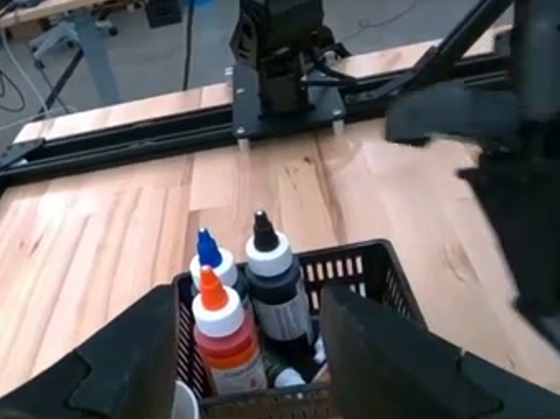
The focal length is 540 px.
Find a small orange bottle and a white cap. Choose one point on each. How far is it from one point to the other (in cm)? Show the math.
Small orange bottle: pixel (223, 332), depth: about 29.2 cm
White cap: pixel (268, 263), depth: about 31.5 cm
Offset in the image plane: about 4.5 cm
Depth offset = 31.5 - 29.2 = 2.3 cm
Straight-line distance = sqrt(offset in the image plane^2 + depth offset^2) = sqrt(4.5^2 + 2.3^2) = 5.1 cm
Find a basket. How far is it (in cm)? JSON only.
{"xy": [359, 266], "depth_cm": 36.9}
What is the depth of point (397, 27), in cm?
295.6
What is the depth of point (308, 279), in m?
0.381
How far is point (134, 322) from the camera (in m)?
0.087
